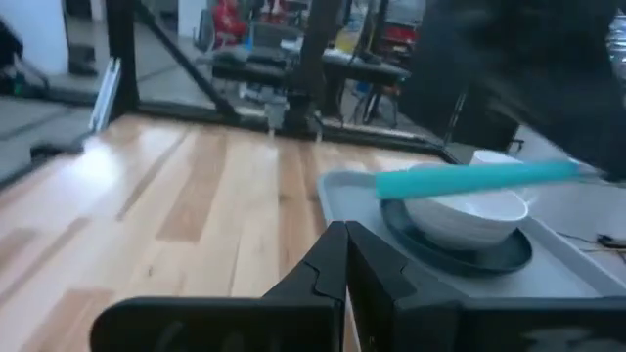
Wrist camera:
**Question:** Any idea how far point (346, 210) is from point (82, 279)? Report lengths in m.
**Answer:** around 0.311 metres

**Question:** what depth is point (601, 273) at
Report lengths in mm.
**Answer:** around 389 millimetres

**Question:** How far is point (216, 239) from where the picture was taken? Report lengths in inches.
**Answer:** around 13.9 inches

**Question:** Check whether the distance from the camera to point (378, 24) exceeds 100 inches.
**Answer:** no

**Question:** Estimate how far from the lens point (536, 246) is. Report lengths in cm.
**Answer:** around 45.7 centimetres

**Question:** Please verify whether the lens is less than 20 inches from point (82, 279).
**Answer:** yes

